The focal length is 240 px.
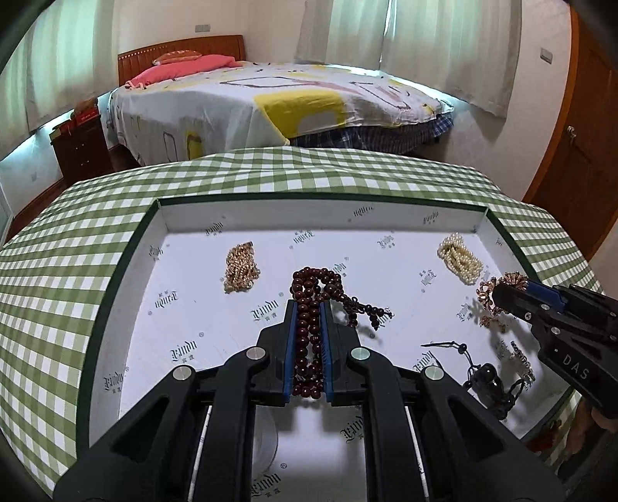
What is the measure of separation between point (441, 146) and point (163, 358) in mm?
1738

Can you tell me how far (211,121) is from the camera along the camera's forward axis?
15.37 inches

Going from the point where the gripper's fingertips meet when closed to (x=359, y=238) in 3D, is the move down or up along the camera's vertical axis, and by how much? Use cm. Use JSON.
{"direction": "up", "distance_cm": 4.4}

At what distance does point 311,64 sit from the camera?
4.947ft

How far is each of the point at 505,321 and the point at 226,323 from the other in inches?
8.67

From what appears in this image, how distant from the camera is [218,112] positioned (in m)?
0.364

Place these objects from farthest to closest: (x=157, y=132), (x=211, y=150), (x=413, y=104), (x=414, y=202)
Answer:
(x=413, y=104) > (x=157, y=132) > (x=211, y=150) > (x=414, y=202)

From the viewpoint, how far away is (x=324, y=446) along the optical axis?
0.090 m

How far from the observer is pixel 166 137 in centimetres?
55.6

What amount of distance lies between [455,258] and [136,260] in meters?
0.255

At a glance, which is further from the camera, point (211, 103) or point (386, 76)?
point (386, 76)

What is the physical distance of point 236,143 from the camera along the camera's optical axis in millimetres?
363

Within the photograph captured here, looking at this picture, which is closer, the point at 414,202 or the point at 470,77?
the point at 414,202

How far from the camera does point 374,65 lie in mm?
1245

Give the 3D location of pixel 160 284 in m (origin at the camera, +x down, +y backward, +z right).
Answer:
(0.026, -0.150, -0.110)

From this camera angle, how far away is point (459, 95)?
101.2cm

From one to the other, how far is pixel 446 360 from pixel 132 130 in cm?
137.9

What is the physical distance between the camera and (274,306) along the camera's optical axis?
0.490ft

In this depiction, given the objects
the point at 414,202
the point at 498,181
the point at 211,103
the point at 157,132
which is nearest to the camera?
the point at 414,202

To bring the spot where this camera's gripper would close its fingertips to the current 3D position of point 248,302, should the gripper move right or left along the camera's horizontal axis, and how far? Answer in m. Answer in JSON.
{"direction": "left", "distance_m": 0.039}

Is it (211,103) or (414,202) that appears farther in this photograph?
(211,103)

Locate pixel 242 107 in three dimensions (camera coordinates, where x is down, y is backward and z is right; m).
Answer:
(-0.230, -0.326, -0.109)

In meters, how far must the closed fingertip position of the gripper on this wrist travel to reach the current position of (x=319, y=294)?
0.011

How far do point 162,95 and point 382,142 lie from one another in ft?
2.290

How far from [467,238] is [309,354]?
0.208 metres

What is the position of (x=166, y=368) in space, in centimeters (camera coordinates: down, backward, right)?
(7.1, -11.0, -8.5)

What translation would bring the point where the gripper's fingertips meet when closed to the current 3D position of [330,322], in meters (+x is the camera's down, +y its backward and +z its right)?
(-0.005, 0.037, 0.009)
